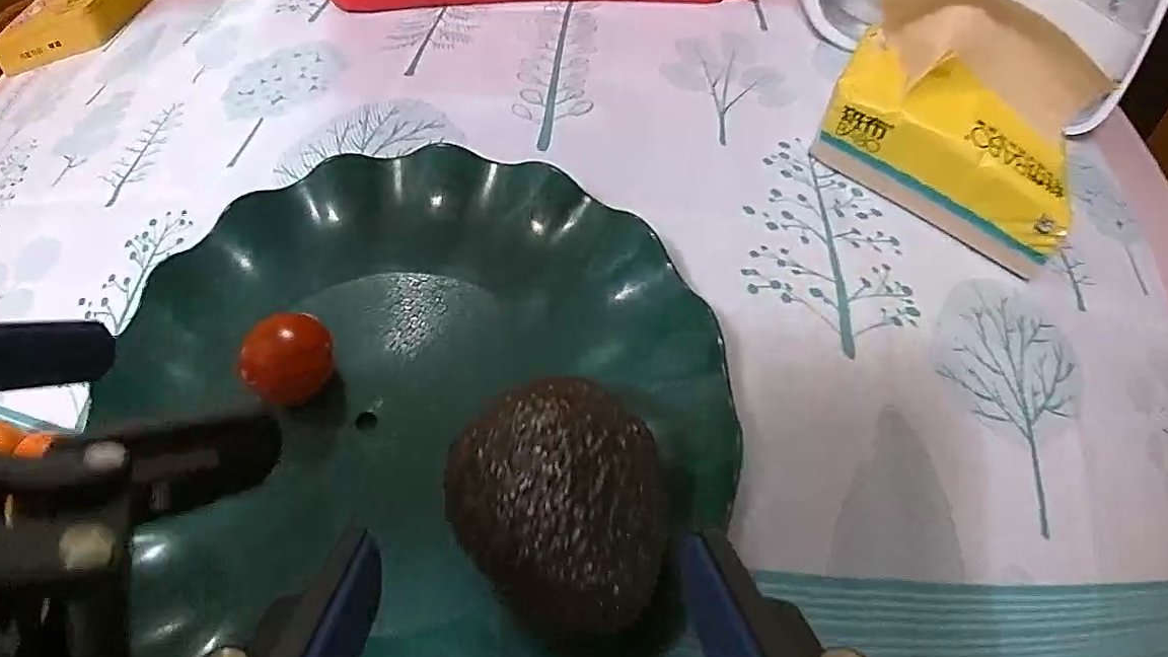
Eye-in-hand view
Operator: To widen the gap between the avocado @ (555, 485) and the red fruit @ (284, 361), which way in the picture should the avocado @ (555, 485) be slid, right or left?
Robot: Right
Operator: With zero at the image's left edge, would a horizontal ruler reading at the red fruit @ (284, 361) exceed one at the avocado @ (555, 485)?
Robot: No
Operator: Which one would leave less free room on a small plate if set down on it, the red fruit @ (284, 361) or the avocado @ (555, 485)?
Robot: The avocado
